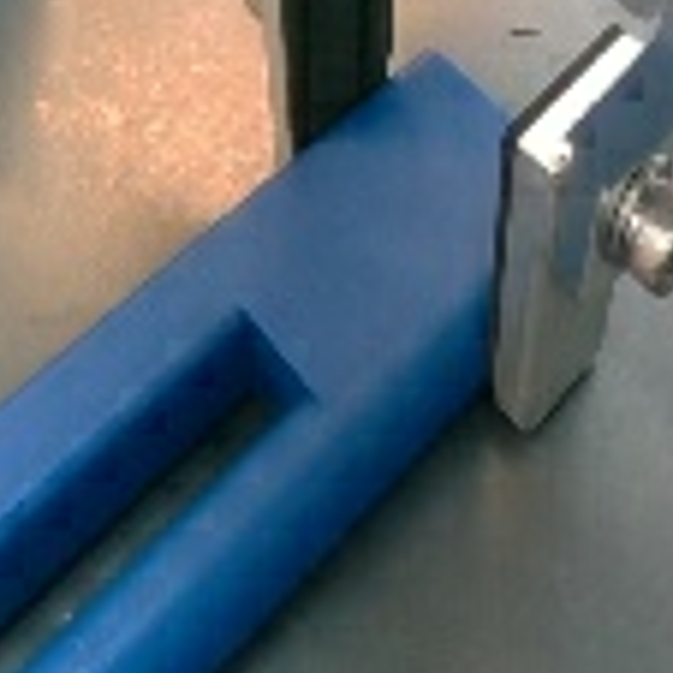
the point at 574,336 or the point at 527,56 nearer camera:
point at 574,336
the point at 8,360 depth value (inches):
5.8
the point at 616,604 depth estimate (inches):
4.9
